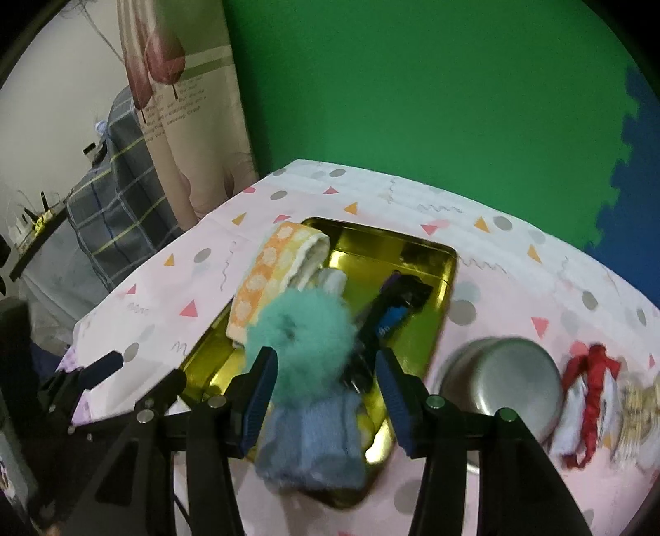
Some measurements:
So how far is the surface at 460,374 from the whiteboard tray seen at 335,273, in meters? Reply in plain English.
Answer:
The camera can't see the whiteboard tray from here.
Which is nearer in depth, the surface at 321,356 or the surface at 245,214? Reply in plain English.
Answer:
That's the surface at 321,356.
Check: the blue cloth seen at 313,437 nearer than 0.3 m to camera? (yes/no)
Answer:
Yes
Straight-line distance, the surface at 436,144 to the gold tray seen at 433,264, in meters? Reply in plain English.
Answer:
The distance is about 0.226 m.
